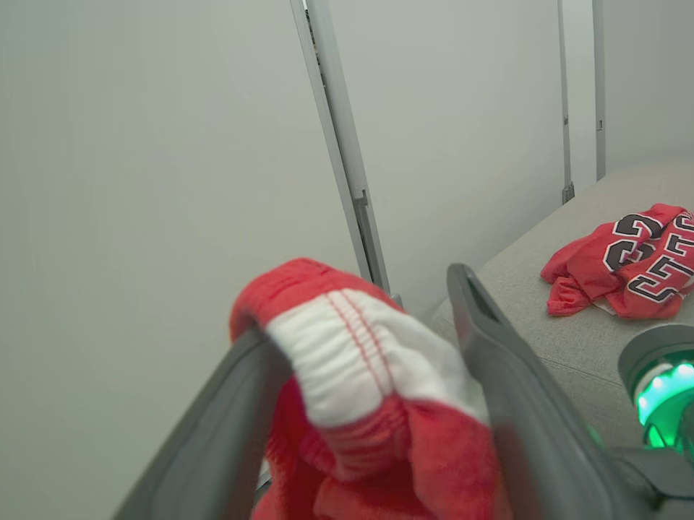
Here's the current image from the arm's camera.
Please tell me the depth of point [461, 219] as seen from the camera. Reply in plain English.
That's 968 millimeters.
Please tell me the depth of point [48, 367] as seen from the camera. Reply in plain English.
That's 477 millimeters.
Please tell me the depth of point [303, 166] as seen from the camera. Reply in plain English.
That's 654 millimeters.
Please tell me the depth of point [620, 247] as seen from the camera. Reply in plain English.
That's 373 millimeters.
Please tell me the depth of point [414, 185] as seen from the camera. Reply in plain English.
That's 833 millimeters.
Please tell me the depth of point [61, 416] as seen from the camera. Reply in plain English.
That's 493 millimeters.
